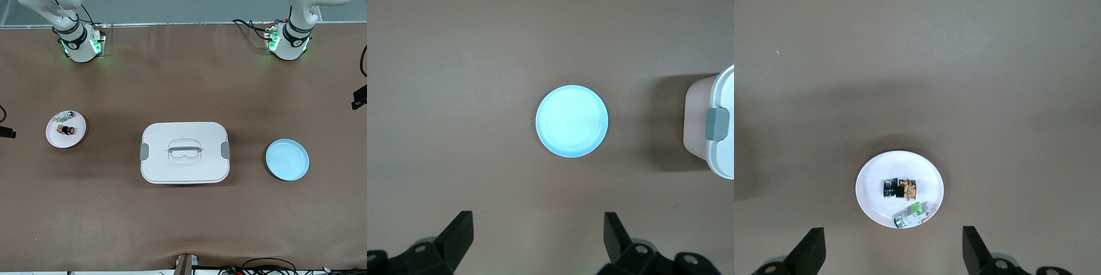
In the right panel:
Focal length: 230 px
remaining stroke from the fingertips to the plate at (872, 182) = 33.0 centimetres.
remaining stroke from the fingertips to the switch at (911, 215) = 31.1 centimetres.
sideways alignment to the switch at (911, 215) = Right by 2.0 centimetres.
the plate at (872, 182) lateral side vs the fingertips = Left.
